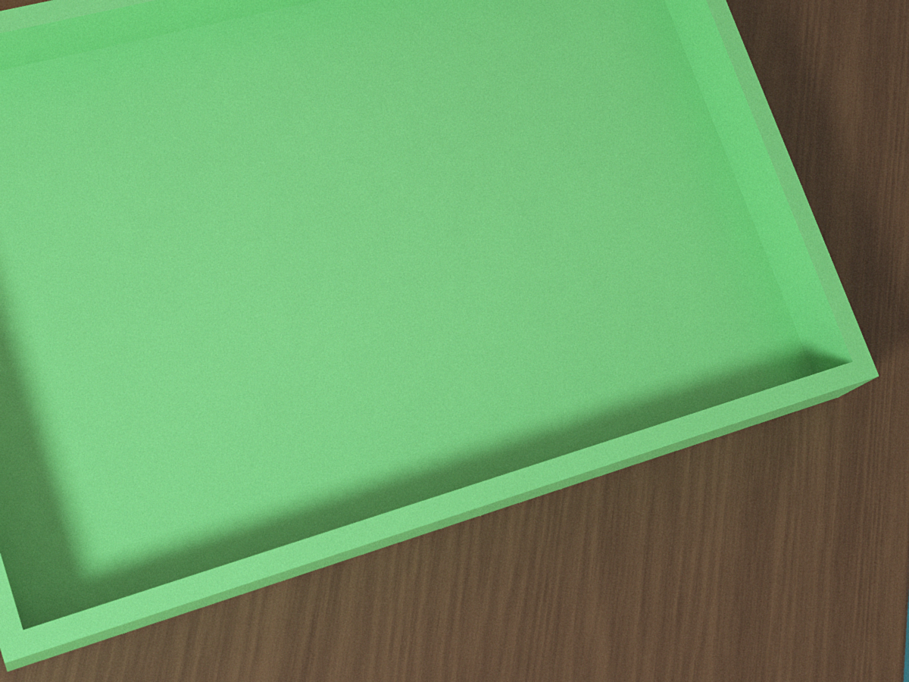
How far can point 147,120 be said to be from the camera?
54.7 centimetres

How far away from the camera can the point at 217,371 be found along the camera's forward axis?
20.84 inches

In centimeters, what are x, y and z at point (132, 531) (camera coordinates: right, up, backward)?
(-10.0, -5.9, -51.0)

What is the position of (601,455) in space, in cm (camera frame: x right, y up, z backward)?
(4.7, -3.6, -52.3)

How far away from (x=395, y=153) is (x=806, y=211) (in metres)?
0.142

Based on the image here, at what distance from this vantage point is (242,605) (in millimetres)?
516

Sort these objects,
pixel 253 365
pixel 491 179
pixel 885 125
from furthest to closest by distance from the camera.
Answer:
pixel 885 125 → pixel 491 179 → pixel 253 365

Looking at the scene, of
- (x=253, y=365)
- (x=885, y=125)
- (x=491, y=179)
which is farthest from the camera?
(x=885, y=125)

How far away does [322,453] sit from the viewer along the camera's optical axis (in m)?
0.530

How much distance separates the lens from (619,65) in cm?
59.4

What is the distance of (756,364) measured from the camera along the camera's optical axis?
1.884 feet

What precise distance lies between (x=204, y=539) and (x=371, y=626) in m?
0.060

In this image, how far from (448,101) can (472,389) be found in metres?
0.103

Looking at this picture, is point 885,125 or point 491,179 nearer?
point 491,179

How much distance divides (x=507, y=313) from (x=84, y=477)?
150 mm

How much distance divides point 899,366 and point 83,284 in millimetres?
288

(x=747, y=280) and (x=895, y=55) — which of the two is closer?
(x=747, y=280)

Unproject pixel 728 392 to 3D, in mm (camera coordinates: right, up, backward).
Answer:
(95, -18, -569)

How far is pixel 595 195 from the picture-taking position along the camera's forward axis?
0.577 meters

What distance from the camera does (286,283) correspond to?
543 millimetres

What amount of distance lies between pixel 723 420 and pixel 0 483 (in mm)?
230

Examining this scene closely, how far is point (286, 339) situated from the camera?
0.537 meters
